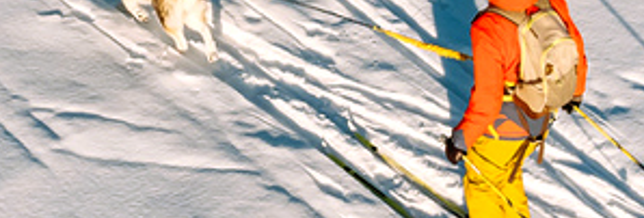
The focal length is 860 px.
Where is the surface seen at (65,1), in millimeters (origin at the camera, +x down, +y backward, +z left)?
(-733, -5717, 1741)

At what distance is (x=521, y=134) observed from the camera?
3.86 meters

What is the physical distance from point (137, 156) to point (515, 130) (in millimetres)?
2083

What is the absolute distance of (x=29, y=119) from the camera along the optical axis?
4.88 metres

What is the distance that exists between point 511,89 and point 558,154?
1435mm

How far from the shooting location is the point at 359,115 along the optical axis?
514 cm

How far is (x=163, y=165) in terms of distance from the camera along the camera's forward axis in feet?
15.5

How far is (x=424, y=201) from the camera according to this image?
470cm

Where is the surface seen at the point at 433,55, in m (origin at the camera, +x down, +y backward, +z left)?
(-0.35, -5.57, -0.70)

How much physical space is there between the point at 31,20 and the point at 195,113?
141 cm

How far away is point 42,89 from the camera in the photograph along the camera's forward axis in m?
5.08

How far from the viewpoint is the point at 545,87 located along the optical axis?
3.66m

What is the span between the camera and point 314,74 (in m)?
5.36

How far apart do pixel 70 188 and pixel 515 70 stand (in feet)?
7.85

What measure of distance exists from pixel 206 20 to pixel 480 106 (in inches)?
78.3

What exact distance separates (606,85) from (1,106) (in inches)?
145

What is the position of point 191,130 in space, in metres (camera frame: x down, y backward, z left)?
(0.12, -4.93, 0.76)

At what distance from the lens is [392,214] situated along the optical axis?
459 cm
